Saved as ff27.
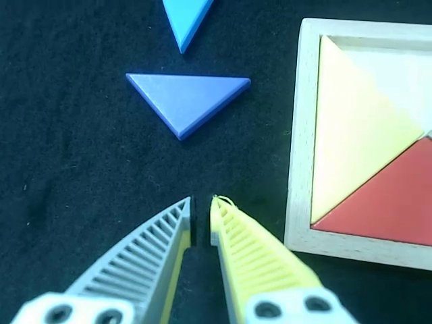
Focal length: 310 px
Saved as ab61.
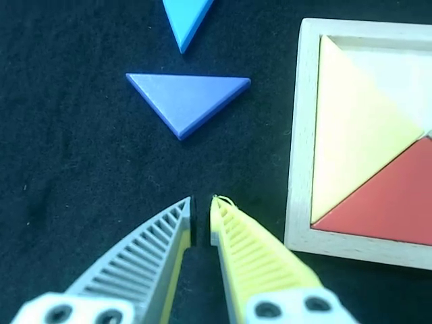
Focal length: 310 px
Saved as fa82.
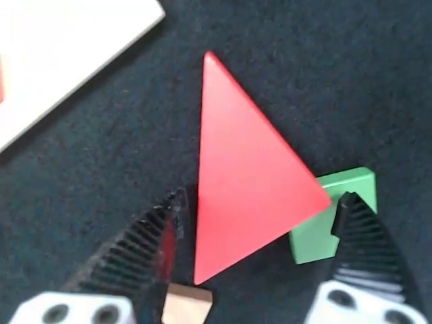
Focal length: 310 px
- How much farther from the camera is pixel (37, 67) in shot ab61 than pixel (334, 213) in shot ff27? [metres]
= 0.04
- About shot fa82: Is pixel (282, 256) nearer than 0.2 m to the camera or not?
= yes
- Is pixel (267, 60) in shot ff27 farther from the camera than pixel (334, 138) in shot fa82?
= yes
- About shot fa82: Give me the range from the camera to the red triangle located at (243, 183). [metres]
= 0.12
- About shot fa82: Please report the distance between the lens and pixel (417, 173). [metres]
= 0.13
